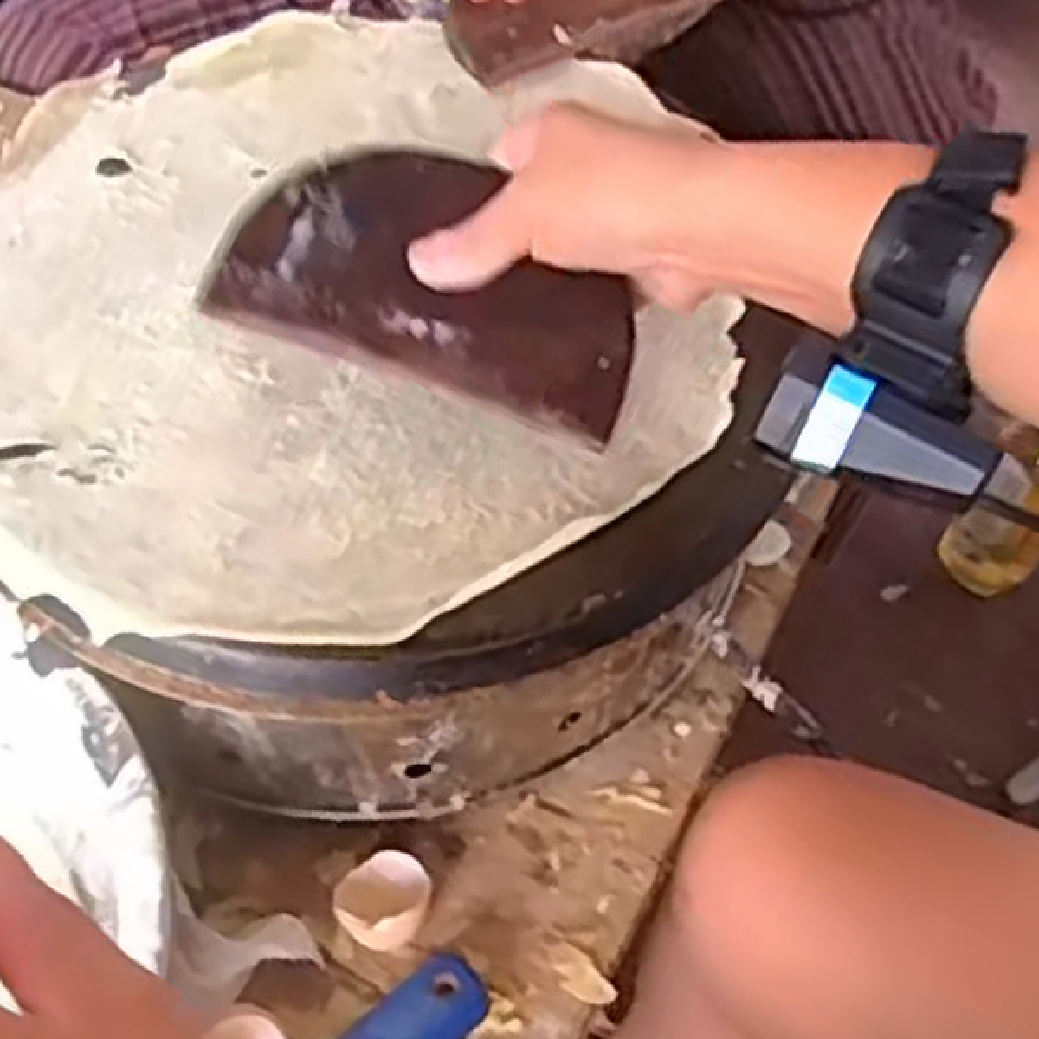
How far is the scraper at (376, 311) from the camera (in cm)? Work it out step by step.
Edge pixels: (232, 226), (633, 359)
Physical span ≈ 15.9 cm
Span in pixels = √((633 - 232)² + (359 - 226)²) = 422 px
Focal length ≈ 1350 px
Depth = focal length · physical span / span in pixels = 1350 · 15.9 / 422 = 50.9 cm
